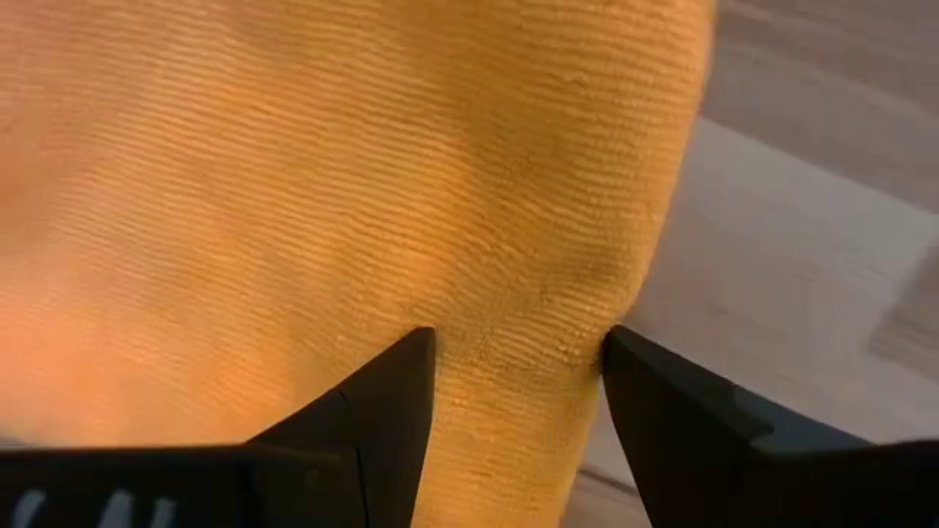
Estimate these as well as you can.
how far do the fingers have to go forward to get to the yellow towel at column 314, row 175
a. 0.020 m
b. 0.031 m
a. 0.020 m
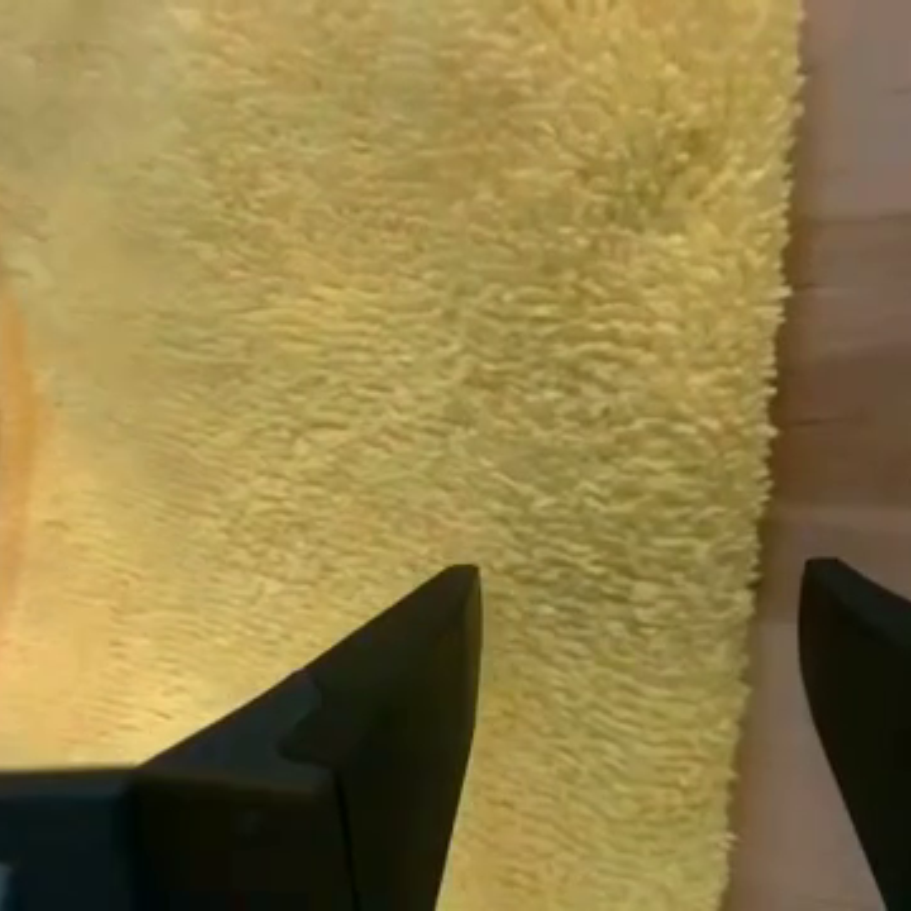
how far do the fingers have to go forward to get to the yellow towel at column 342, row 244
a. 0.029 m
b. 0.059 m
a. 0.029 m
